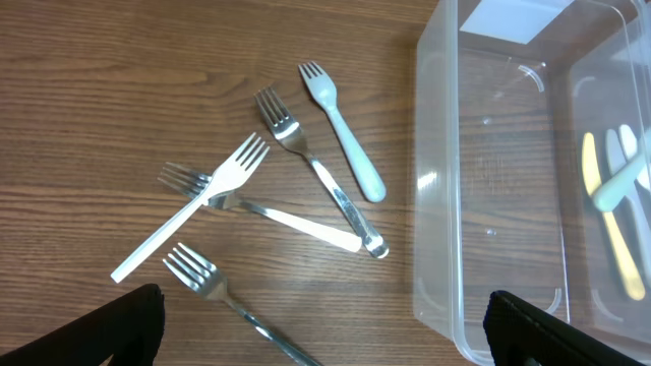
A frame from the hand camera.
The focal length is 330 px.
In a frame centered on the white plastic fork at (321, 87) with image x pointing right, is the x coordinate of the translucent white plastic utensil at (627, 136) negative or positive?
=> positive
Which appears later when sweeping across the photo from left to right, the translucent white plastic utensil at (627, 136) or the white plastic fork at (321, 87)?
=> the translucent white plastic utensil
